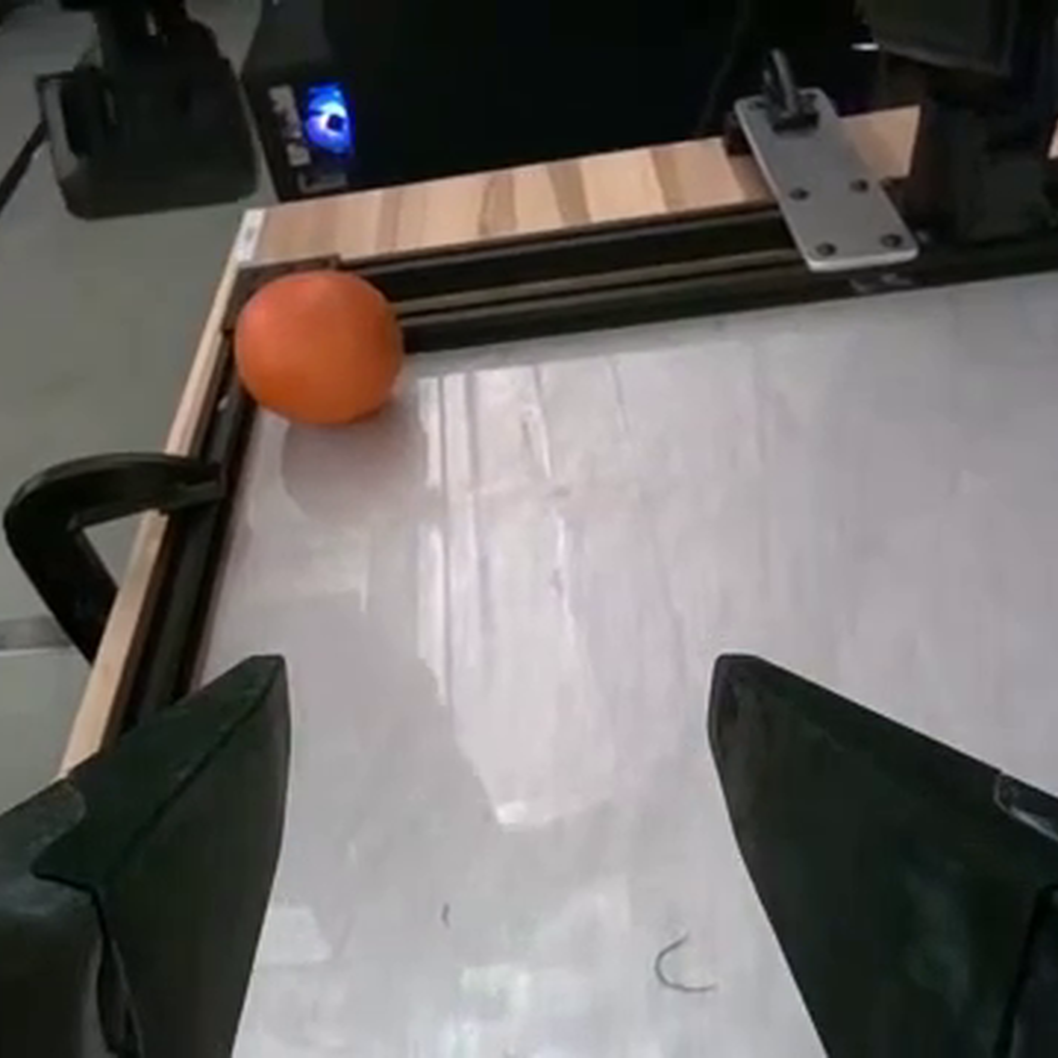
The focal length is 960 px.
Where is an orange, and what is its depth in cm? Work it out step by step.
Pixel: (318, 348)
Endpoints: (233, 346), (404, 346)
Span in the image = 404 − 233 = 171 px
Real span ≈ 7.8 cm
Distance from the camera = focal length × real span / span in the image = 960 × 7.8 / 171 = 43.8 cm
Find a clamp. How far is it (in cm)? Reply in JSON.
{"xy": [54, 527], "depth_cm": 42.0}
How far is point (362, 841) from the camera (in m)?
0.316
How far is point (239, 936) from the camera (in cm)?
8.6
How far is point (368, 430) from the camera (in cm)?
46.1
